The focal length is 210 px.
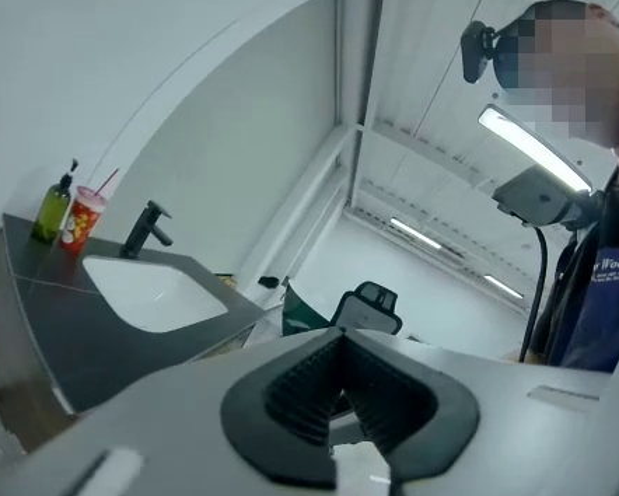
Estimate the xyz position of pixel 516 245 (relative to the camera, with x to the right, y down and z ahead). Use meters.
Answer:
(3.316, 0.041, 2.488)

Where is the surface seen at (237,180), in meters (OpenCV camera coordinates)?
(-0.460, -0.418, 1.271)

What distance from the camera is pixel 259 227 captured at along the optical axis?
1939 millimetres

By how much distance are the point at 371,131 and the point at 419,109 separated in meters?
0.60

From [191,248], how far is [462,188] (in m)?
3.00

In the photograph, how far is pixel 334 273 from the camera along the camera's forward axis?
187.36 inches

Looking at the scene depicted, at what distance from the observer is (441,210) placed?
306.4cm

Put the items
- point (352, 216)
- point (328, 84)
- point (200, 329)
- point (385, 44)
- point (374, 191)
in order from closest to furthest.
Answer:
point (200, 329) → point (385, 44) → point (328, 84) → point (374, 191) → point (352, 216)

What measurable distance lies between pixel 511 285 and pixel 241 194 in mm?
5198

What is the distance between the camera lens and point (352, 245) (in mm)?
4824

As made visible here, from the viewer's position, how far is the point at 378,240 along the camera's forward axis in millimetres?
4766

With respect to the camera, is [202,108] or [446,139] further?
[446,139]

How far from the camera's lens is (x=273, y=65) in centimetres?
89.6

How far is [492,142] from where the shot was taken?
4.598 feet

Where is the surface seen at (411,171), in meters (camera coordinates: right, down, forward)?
(1.423, -1.076, 2.642)

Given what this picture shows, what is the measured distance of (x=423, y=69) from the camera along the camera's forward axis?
122.0 centimetres

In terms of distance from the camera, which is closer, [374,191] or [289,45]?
[289,45]

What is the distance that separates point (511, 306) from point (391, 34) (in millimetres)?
5967

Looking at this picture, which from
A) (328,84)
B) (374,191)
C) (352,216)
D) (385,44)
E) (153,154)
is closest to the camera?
(153,154)

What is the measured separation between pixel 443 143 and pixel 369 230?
3.07 metres

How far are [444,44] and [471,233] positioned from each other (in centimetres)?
316.2

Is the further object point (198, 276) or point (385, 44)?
point (385, 44)

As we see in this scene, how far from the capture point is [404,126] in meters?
1.99
